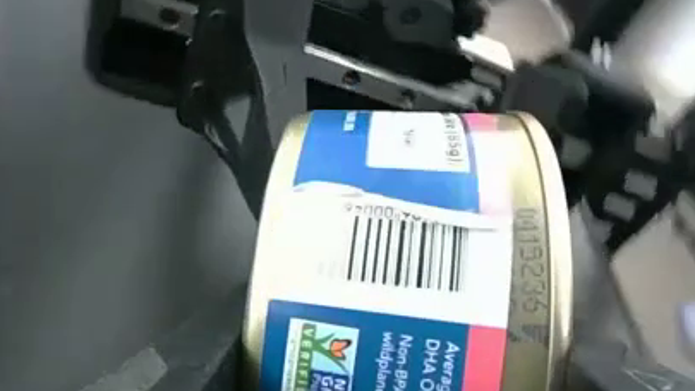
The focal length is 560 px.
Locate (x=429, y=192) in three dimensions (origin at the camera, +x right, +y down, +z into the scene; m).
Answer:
(0.012, 0.000, 0.083)

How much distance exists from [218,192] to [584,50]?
1.540 ft

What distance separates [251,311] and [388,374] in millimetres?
21

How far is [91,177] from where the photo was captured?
13.08 inches

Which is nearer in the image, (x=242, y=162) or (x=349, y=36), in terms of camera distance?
(x=242, y=162)

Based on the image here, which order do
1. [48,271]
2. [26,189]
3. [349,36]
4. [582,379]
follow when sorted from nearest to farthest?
[582,379], [349,36], [48,271], [26,189]

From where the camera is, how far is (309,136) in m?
0.091

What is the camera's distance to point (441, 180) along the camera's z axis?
0.275 feet

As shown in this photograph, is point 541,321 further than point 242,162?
No

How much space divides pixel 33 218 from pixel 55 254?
0.028 metres

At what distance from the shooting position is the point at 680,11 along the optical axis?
12.345 feet

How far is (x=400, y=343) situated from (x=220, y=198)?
0.305 meters

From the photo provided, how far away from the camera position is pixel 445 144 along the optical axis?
88 millimetres

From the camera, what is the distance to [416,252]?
0.256 feet

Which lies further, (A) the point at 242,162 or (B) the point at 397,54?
(B) the point at 397,54

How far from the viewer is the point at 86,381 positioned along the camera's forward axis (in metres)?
0.246

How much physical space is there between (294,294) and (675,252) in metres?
2.728

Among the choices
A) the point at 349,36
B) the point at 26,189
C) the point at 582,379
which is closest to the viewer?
the point at 582,379

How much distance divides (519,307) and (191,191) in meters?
0.310

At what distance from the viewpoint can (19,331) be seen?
0.815 feet

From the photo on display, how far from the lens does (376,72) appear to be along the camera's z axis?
18.7 centimetres

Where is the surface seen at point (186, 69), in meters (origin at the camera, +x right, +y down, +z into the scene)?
(-0.051, -0.040, 0.173)

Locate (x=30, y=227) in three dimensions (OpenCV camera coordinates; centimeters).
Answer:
(-17.1, 1.7, 29.0)
